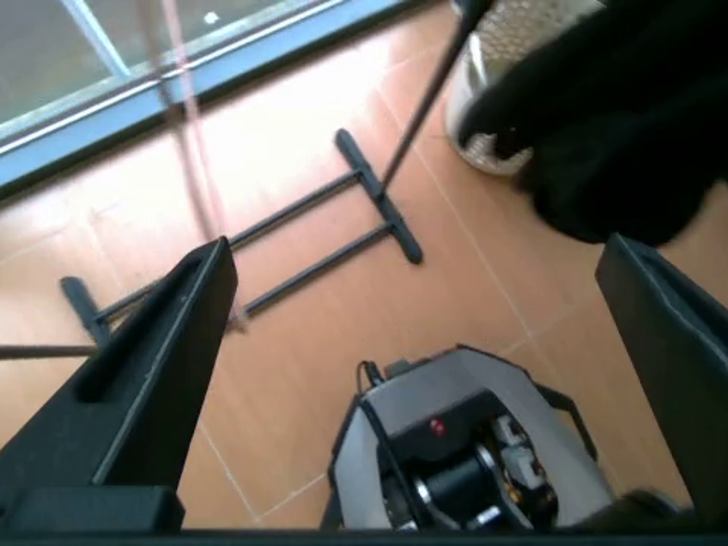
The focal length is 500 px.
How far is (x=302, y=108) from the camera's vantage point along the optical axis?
1308mm

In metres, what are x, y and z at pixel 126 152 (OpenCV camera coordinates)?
(-0.578, -0.296, 1.228)

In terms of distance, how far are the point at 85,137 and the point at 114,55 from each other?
20.1 centimetres

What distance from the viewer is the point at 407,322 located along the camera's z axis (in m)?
1.264

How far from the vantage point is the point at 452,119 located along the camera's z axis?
1281mm

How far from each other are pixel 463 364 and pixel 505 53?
84.0 centimetres

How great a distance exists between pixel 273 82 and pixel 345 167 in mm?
294

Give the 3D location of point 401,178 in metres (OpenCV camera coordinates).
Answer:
(0.103, -0.254, 1.317)

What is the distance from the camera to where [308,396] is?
1205mm

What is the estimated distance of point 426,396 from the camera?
39.07 inches

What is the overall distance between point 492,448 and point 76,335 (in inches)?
38.57

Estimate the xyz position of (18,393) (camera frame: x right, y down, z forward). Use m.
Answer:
(-0.769, 0.270, 1.124)

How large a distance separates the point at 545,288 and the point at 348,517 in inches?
30.86

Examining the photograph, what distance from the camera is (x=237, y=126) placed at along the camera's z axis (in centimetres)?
127.6

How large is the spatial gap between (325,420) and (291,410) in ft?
0.278

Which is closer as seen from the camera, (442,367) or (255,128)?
(442,367)

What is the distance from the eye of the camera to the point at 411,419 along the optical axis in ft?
3.221

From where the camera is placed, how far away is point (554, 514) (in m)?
1.025

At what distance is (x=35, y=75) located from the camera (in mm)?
1050

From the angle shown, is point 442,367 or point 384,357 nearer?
point 442,367
